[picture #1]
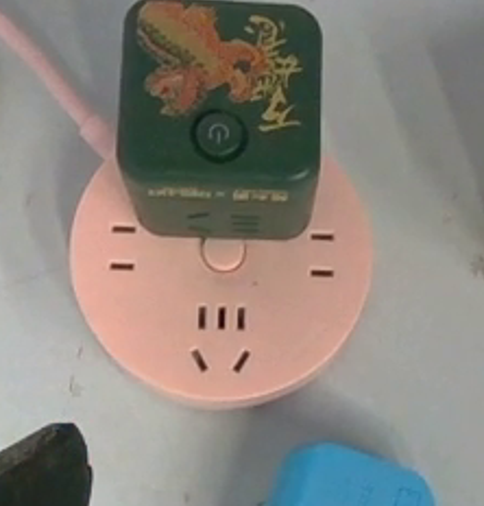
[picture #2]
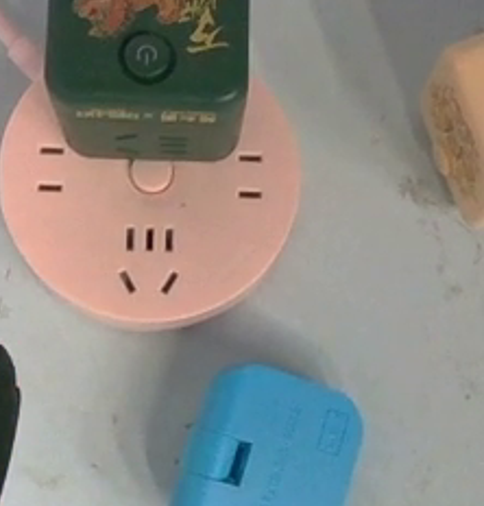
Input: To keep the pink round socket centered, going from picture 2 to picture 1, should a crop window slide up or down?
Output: down
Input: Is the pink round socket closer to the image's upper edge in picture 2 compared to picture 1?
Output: yes
